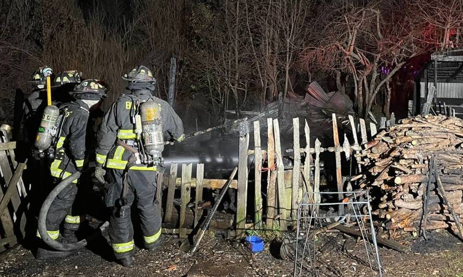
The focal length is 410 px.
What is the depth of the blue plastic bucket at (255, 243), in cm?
537.5
